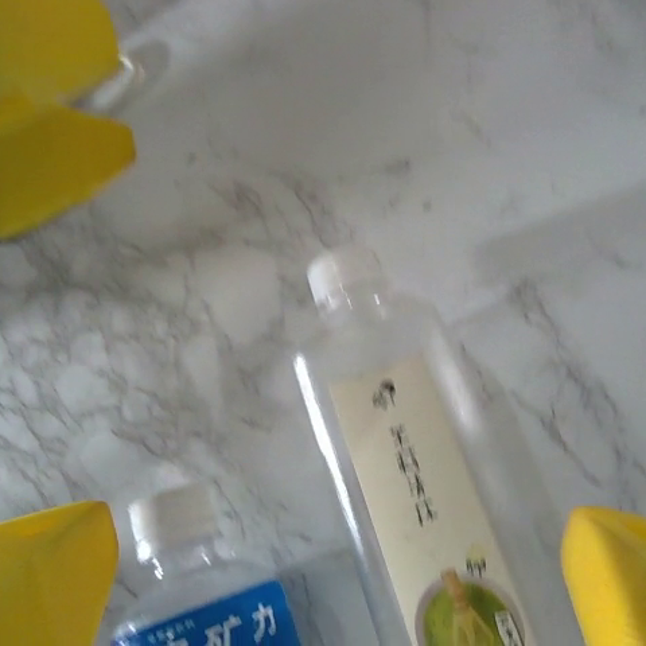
Input: Give the sideways, vertical and forward/back distances from the fingertips to the bottle at 209,599. In millimetres, please.
Output: Left 44 millimetres / down 87 millimetres / forward 54 millimetres.
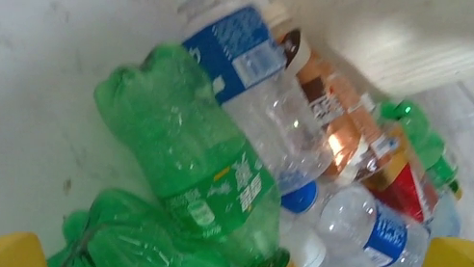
Input: Give the sideways, vertical and forward/back distances from the fingertips to the blue label at 237,51. In millimetres, please.
Output: Right 1 millimetre / up 5 millimetres / forward 155 millimetres.
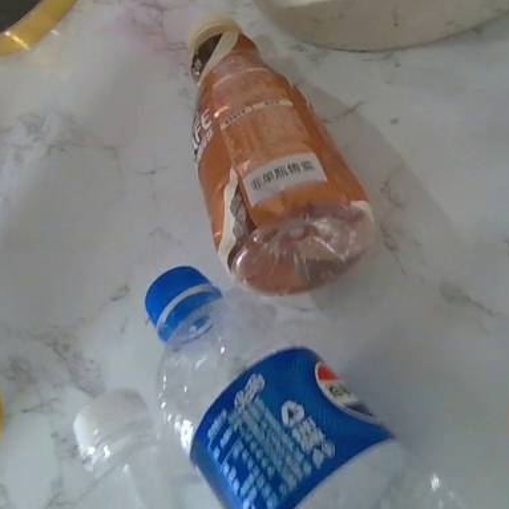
Input: Give the sideways, vertical and forward/back distances from the fingertips to the white cap at 114,416. In millimetres, please.
Output: Left 55 millimetres / down 91 millimetres / forward 77 millimetres.
